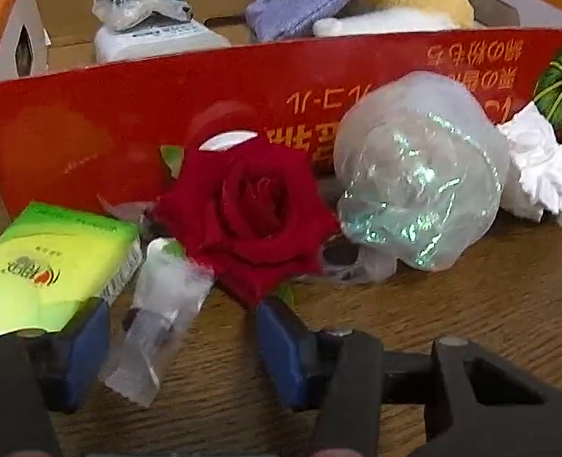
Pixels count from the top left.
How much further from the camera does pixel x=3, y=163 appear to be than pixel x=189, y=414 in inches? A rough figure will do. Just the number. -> 1
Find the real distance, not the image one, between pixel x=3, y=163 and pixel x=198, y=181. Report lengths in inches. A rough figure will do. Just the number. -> 3
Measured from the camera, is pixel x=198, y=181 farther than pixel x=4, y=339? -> Yes
